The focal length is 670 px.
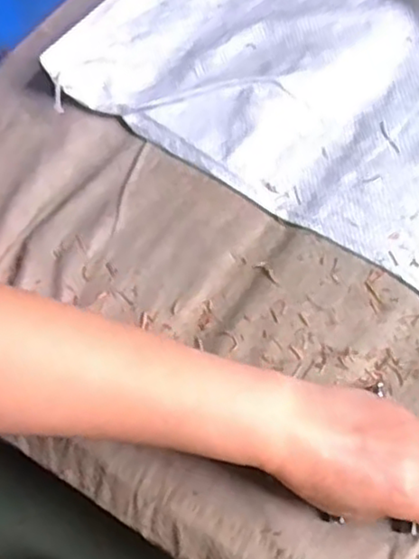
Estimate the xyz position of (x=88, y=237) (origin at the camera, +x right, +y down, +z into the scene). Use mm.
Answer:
(-87, -27, 522)

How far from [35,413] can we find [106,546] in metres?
0.49

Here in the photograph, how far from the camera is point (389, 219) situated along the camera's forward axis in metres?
0.49

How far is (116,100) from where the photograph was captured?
579 mm

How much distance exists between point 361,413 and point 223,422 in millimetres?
81

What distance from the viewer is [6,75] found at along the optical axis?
24.20 inches

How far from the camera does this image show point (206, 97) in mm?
567

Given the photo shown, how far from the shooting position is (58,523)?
28.38 inches

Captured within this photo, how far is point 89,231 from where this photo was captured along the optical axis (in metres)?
0.53

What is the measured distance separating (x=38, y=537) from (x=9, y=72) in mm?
459

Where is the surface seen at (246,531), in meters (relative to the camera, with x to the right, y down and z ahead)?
(0.023, 0.155, 0.393)

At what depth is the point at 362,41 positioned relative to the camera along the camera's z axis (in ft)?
1.88

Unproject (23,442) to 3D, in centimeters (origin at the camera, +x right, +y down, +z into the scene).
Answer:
(-12.6, 11.3, 46.1)

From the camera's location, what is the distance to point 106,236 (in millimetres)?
520

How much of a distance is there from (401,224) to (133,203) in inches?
7.95

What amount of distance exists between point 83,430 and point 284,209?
273 mm

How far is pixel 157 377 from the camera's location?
300 millimetres
